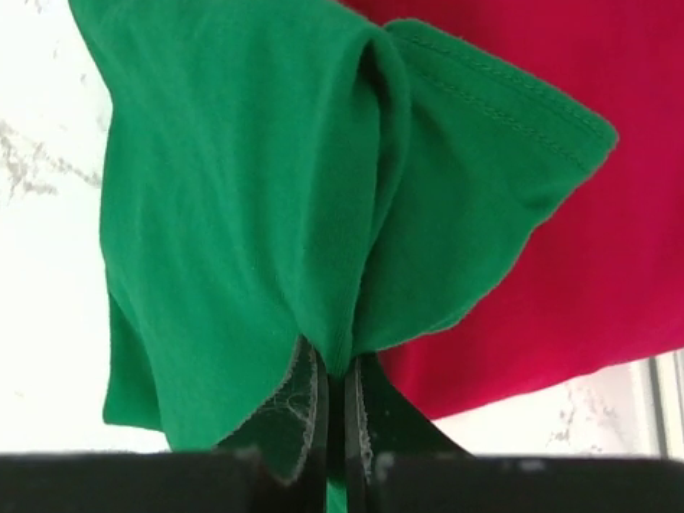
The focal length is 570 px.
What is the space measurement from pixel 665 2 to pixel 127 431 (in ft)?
1.00

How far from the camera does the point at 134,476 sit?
0.107 ft

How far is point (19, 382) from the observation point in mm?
269

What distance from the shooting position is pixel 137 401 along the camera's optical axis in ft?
0.85

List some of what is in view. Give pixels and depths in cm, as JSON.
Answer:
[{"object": "folded bright red t-shirt", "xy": [638, 167], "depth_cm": 24.0}, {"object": "folded bright green t-shirt", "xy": [248, 183], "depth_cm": 13.6}]

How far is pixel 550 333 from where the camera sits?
244 millimetres

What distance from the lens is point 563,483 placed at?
0.03m

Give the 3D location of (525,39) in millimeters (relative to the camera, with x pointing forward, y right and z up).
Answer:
(222, 72, 85)

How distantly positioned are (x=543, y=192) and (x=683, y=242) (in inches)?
5.74

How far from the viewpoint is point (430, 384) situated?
0.784 ft

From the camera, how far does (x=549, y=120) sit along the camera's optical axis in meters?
0.14

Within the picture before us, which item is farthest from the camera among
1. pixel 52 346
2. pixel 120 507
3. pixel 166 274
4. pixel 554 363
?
pixel 52 346

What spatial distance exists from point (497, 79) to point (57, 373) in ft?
0.79

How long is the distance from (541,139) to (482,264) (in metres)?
0.03

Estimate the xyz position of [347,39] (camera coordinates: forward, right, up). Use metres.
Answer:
(0.115, 0.001, 0.044)

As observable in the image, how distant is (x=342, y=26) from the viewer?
118 millimetres

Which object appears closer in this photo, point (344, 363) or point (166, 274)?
point (344, 363)

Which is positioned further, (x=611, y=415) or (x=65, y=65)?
(x=611, y=415)
